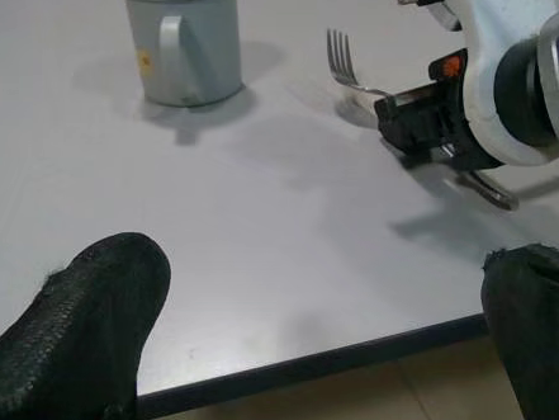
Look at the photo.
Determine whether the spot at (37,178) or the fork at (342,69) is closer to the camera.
The spot at (37,178)

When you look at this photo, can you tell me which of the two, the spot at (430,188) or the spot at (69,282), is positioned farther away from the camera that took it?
The spot at (430,188)

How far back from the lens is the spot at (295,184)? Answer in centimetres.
Approximately 29.6 cm

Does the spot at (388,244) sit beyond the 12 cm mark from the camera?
Yes

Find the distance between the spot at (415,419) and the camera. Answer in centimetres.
Approximately 86.8 cm

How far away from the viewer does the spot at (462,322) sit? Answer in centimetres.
Approximately 21.2 cm

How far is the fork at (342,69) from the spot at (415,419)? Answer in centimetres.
Approximately 67.4 cm

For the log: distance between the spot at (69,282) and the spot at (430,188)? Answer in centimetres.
Approximately 24.2 cm

